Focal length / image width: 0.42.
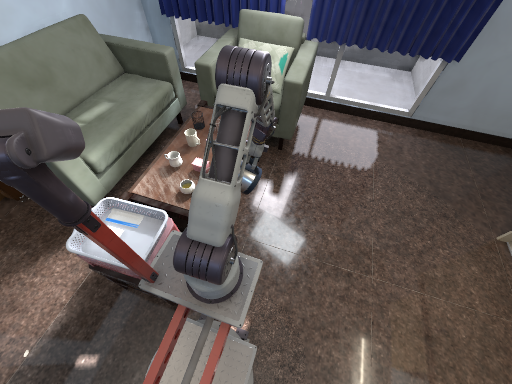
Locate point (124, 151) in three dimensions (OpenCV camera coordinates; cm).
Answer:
(-96.6, -29.7, 165.2)

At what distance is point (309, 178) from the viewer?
198.0cm

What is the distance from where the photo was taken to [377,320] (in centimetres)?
134.4

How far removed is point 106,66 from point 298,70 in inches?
61.00

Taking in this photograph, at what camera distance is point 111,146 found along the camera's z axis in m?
1.498

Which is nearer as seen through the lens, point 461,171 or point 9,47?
point 9,47

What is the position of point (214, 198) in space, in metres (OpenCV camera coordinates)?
(-0.089, 0.014, 0.480)

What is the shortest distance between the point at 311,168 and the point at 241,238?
925 mm

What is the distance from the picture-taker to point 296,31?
1826 millimetres

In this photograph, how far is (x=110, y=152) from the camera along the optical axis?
150.4 centimetres

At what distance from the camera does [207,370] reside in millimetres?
639

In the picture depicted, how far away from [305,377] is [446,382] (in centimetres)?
74.4

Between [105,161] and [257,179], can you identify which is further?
[105,161]

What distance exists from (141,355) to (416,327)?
157.0cm

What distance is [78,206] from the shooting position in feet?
1.229

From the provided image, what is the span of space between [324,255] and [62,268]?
174.1 cm

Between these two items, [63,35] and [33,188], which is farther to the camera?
[63,35]

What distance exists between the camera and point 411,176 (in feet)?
6.667

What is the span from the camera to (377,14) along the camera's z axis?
1.795 meters

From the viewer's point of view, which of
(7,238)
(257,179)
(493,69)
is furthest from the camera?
(493,69)

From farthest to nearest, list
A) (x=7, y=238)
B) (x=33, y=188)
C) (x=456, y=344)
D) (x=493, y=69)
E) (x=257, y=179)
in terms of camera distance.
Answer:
(x=493, y=69)
(x=7, y=238)
(x=456, y=344)
(x=257, y=179)
(x=33, y=188)

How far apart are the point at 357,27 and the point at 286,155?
1.200 m

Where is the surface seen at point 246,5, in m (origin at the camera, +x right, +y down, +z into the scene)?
(-0.086, -1.690, 2.039)
